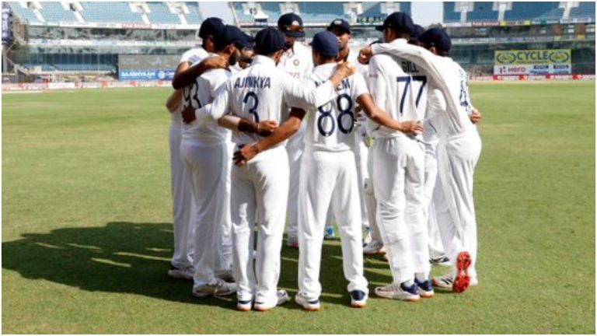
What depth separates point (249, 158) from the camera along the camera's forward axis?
17.3 ft

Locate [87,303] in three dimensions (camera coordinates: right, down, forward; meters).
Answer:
(-1.71, 1.10, 5.66)

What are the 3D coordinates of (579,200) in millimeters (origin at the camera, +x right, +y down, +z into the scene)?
(3973, 456, 9891)

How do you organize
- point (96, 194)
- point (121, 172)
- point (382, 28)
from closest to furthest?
point (382, 28)
point (96, 194)
point (121, 172)

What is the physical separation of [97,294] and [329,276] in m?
2.07

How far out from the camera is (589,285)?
6.01 m

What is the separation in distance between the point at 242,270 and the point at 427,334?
154cm

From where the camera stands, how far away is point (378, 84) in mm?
5500

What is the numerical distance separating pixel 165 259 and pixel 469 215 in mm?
3109

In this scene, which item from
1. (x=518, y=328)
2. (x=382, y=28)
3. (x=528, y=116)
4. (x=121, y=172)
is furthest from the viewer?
(x=528, y=116)

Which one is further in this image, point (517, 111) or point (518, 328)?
point (517, 111)

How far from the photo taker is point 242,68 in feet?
23.4

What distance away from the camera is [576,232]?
7.98 metres

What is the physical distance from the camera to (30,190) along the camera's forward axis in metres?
11.0

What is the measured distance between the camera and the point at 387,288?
5812 millimetres

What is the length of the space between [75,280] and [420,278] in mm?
3091

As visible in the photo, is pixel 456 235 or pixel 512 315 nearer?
pixel 512 315

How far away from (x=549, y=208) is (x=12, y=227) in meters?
6.87

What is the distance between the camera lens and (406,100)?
18.4ft

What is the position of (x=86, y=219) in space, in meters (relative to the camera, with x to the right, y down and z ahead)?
(-2.73, 0.67, 9.03)

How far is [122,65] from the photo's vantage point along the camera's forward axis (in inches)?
3002

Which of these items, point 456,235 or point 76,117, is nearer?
point 456,235

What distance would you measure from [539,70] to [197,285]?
7982cm
